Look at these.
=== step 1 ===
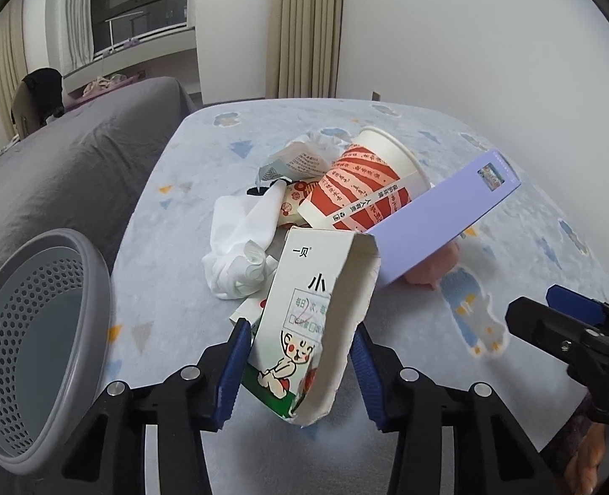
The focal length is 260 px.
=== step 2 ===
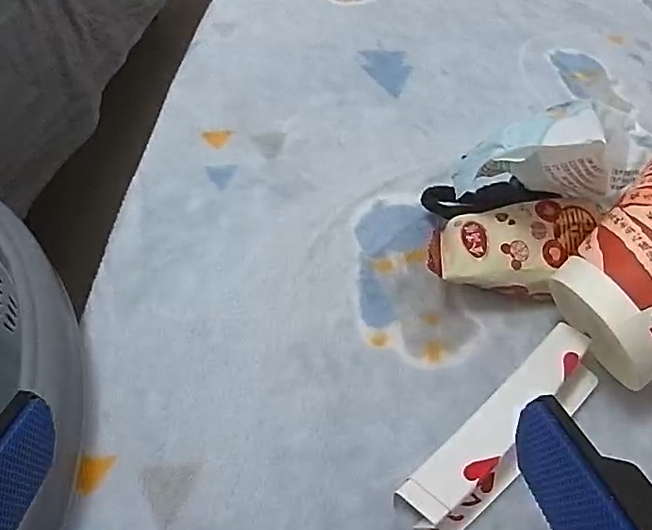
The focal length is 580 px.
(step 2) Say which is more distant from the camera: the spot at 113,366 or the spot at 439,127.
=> The spot at 439,127.
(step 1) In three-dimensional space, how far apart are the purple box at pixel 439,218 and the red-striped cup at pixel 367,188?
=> 4.9 centimetres.
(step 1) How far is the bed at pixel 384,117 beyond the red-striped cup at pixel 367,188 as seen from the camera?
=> 31.0 centimetres.
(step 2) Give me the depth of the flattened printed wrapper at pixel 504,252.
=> 21.1 centimetres.
